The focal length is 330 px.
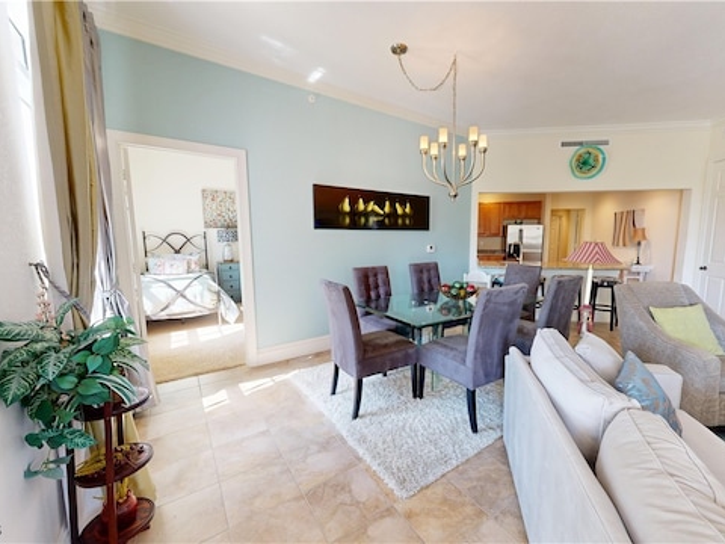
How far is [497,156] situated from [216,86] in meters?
3.63

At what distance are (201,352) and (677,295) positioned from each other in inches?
173

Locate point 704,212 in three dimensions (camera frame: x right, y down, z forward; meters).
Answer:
(4.48, -0.78, 3.79)

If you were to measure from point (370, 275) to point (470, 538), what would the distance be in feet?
7.72

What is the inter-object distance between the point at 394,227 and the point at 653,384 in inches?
123

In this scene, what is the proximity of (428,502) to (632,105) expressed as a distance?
4.51 meters

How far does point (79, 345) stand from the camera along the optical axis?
1.11m

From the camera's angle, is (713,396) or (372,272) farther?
(372,272)

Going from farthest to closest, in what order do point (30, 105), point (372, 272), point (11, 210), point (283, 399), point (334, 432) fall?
point (372, 272), point (283, 399), point (334, 432), point (30, 105), point (11, 210)

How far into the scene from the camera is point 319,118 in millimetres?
3390

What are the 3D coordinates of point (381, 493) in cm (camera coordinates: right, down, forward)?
(11, 111, 163)

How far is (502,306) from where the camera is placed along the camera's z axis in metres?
1.95

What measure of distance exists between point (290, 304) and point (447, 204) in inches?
101

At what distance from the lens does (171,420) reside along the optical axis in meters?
2.40

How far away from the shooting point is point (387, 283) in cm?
350

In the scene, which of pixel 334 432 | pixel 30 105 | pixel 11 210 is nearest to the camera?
pixel 11 210

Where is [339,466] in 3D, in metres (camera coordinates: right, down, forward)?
(-0.11, 1.08, 1.85)

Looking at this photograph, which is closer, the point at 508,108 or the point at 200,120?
the point at 200,120

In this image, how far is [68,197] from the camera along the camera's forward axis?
1625 millimetres

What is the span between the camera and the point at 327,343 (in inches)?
144

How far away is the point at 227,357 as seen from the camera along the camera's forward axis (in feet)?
11.6

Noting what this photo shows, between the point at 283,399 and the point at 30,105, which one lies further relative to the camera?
the point at 283,399

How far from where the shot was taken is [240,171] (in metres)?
3.05
